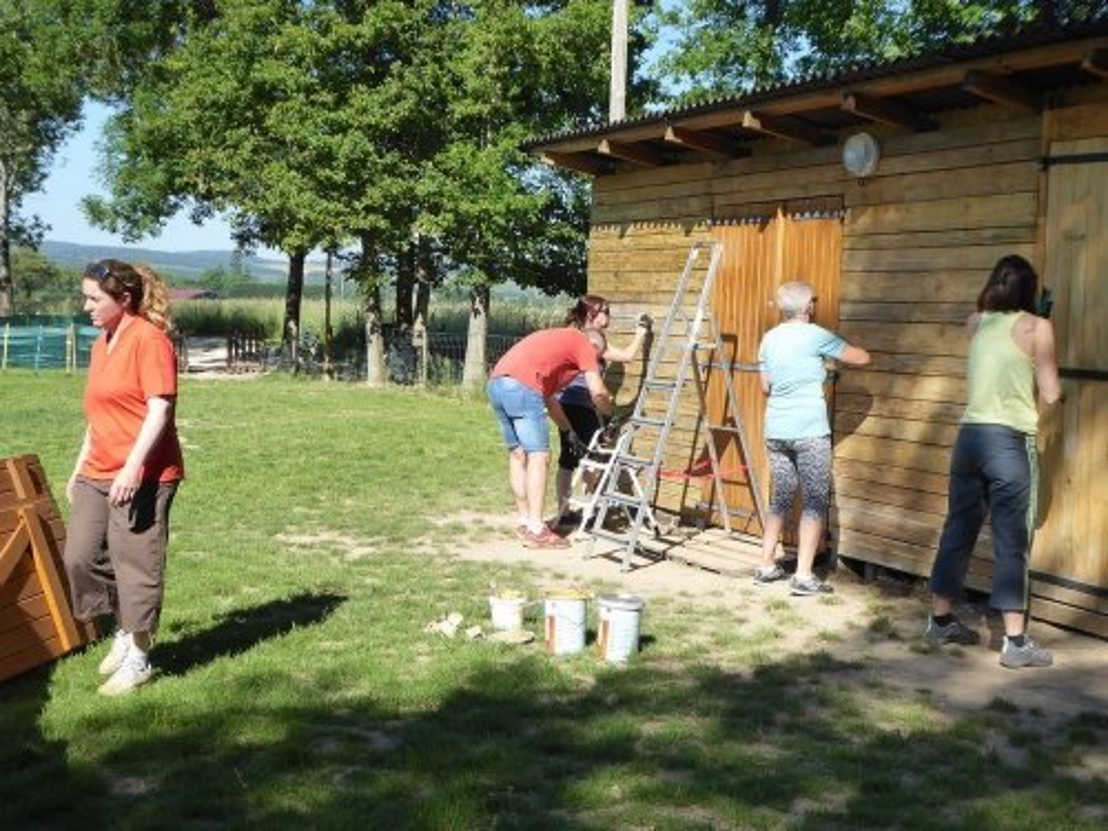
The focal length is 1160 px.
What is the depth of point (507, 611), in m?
6.176
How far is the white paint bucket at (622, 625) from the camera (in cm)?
574.2
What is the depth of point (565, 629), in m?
5.855
